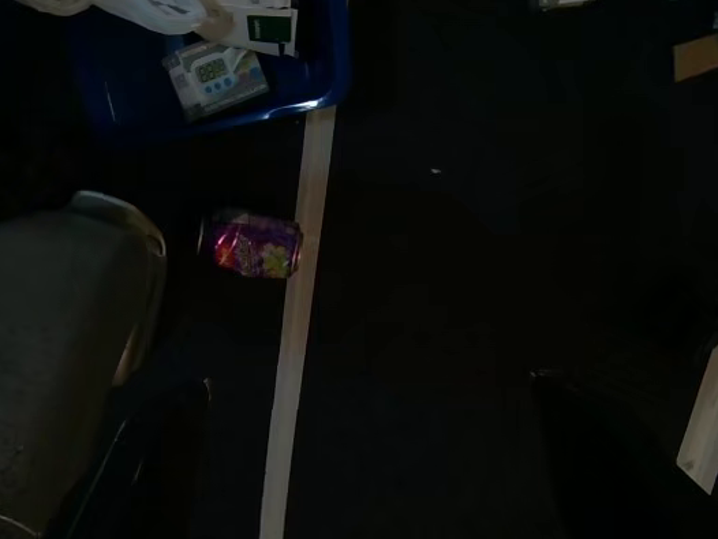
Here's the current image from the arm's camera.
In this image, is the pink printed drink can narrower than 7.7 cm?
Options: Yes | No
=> Yes
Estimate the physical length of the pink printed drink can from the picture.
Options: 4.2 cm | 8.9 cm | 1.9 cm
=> 8.9 cm
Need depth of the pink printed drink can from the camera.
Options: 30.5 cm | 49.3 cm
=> 49.3 cm
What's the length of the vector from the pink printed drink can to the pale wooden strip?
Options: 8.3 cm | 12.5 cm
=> 12.5 cm
